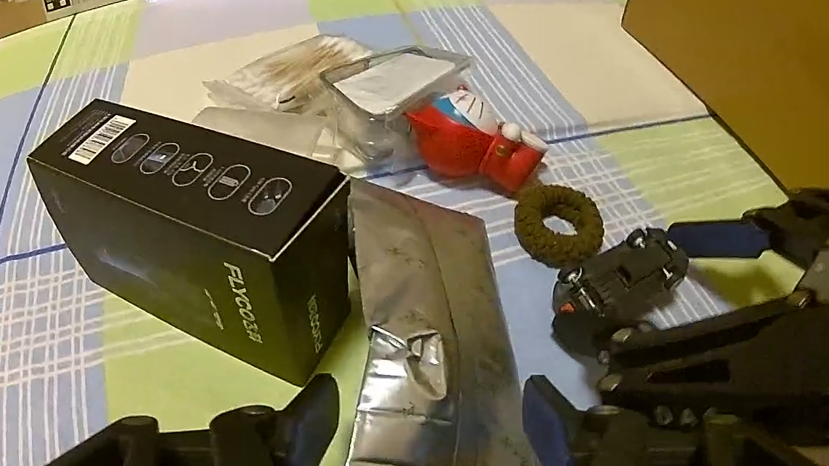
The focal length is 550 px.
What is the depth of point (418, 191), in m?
0.285
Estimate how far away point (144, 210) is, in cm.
15.8
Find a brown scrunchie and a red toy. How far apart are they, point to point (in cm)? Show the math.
Brown scrunchie: at (539, 201), depth ≈ 27.1 cm
Red toy: at (458, 132), depth ≈ 26.4 cm
Gap in the image plane ≈ 5.3 cm
Depth gap = 27.1 - 26.4 = 0.7 cm
Total distance = √(gap in the image plane² + depth gap²) = √(5.3² + 0.7²) = 5.3 cm
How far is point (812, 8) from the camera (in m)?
0.247
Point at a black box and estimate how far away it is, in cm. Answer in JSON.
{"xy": [220, 234], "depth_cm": 15.2}
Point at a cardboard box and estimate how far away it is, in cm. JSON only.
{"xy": [826, 79], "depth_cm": 25.7}
